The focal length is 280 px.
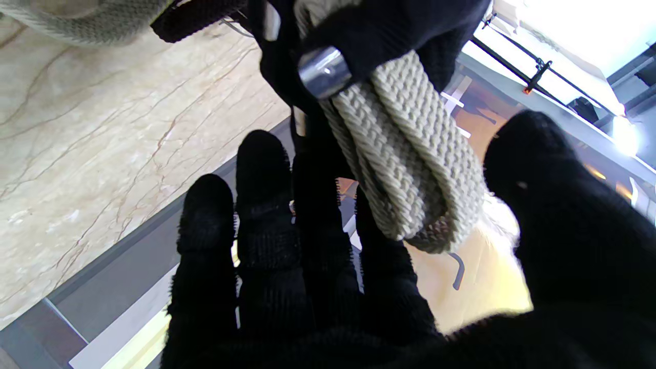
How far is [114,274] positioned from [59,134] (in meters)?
0.23

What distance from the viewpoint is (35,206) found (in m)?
0.24

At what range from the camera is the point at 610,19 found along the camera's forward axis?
2.87 meters

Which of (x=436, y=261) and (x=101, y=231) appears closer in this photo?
(x=101, y=231)

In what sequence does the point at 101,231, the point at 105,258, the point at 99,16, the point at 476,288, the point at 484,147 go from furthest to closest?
the point at 484,147
the point at 476,288
the point at 105,258
the point at 101,231
the point at 99,16

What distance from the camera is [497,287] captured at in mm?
497

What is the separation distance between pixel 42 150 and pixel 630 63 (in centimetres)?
537.5

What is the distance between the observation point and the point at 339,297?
9.6 cm

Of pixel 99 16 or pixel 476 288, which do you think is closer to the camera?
pixel 99 16

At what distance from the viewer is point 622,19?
2892 mm

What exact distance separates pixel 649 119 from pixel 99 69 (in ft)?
15.59

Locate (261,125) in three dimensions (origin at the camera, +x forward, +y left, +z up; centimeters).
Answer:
(53.0, 12.5, 11.2)

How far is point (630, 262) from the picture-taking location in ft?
0.17

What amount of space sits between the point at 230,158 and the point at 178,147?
15.4 centimetres

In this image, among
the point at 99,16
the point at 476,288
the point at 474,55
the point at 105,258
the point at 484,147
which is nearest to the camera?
the point at 99,16

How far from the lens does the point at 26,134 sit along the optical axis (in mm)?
196

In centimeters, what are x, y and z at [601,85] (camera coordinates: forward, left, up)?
(174.2, -173.5, 62.6)

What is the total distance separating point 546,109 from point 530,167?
1.12 metres

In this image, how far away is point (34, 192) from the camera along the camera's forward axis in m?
0.23

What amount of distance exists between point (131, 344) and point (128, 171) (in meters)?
0.21

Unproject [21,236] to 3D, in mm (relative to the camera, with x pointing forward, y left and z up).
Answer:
(250, 279, -47)

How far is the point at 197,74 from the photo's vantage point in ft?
0.98

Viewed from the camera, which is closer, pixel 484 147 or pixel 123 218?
pixel 123 218
